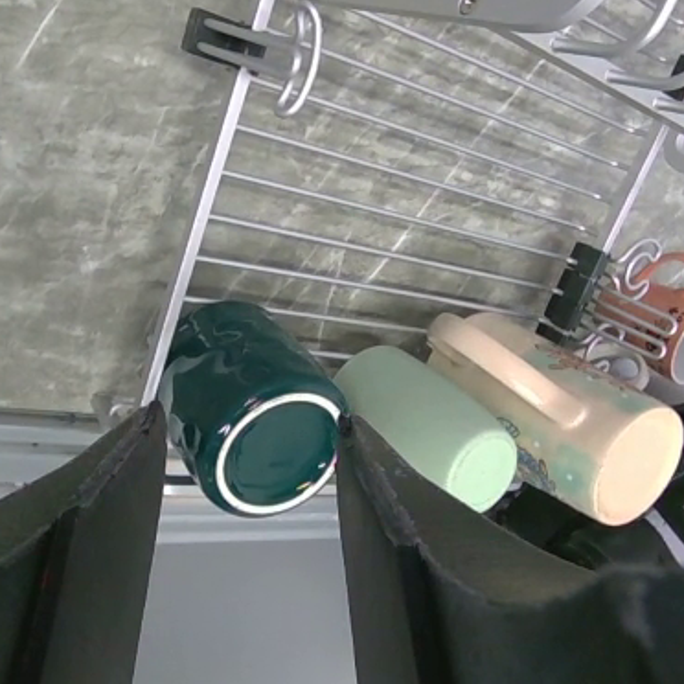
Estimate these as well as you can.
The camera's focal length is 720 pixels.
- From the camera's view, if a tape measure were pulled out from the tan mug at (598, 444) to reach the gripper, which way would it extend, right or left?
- left
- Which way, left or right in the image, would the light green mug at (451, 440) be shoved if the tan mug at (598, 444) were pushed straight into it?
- left
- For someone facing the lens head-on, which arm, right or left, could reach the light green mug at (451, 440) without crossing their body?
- left
